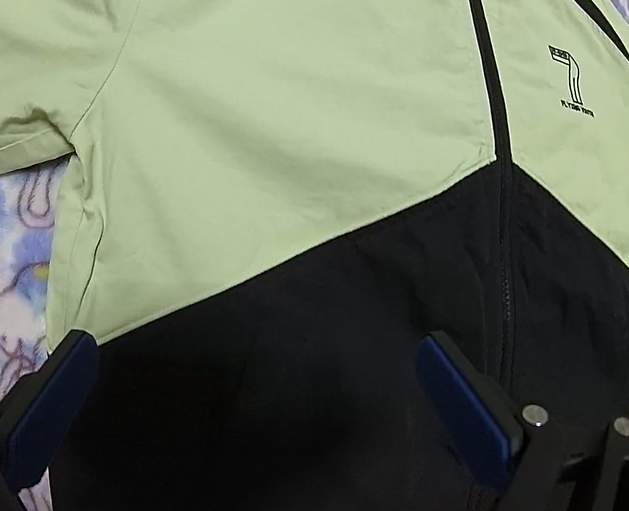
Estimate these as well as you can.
[request] Tell me the distance from the viewpoint to the point at (361, 121). Answer in a sentence.
[reply] The depth is 20.4 centimetres.
[request] The whole jacket at (287, 94) — depth? Tell me briefly.
[reply] Roughly 19.6 centimetres from the viewpoint.
[request] Give the depth of the point at (438, 22) relative to the camera. Tell me briefly.
[reply] Around 21.7 centimetres.
[request] Kindly provide the distance between the whole jacket at (287, 94) and the point at (45, 500). Answer in a sentence.
[reply] They're about 31.0 centimetres apart.
